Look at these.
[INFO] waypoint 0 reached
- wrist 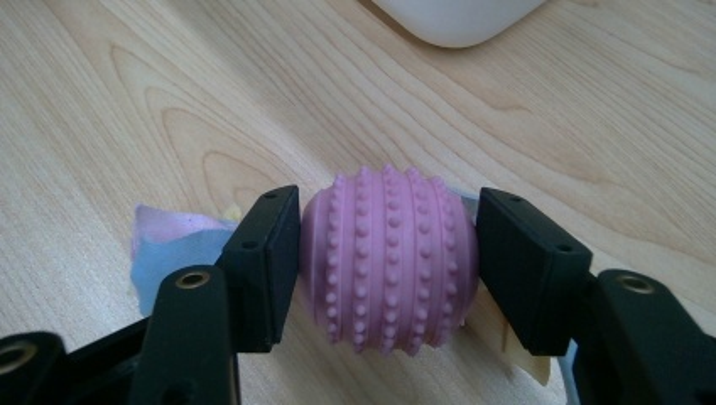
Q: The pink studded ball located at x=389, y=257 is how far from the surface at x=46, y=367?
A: Estimated: 2.5 in.
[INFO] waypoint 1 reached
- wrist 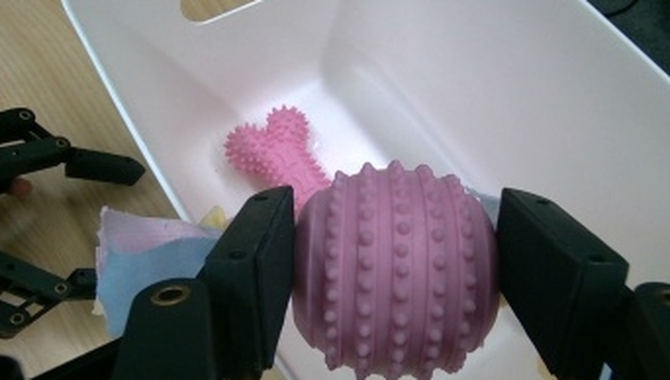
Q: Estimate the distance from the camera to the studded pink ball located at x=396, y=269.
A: The studded pink ball located at x=396, y=269 sits about 3.5 in away.
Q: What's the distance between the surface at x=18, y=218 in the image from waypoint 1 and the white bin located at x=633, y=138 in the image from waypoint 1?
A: That's roughly 13.8 in.
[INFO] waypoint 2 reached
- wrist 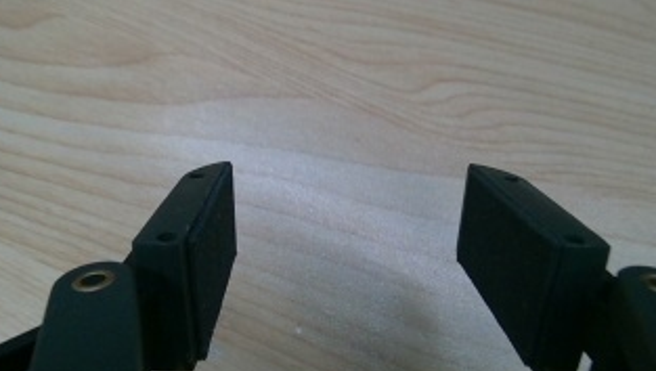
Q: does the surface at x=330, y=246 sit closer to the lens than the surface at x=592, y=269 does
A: no
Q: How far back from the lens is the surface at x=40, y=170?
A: Roughly 5.6 in.
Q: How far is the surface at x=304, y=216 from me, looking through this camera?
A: The depth is 5.4 in.
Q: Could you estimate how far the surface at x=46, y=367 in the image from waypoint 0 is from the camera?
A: Maybe 2.1 in.
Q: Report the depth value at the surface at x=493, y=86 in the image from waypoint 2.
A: 6.3 in or so.
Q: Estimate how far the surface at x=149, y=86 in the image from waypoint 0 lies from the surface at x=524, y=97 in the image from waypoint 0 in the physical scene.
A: Straight line: 7.0 in.
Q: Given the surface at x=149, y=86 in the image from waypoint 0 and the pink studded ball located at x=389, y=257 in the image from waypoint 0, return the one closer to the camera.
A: The pink studded ball located at x=389, y=257 in the image from waypoint 0 is closest.
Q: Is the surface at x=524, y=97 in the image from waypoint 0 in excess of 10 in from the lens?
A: no
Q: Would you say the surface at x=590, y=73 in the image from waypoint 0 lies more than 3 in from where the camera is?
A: yes
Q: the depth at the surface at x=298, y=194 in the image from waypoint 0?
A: Close to 4.0 in.
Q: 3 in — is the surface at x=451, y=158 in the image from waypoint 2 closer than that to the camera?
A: no
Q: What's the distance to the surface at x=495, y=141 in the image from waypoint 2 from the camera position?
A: I'd say 5.9 in.
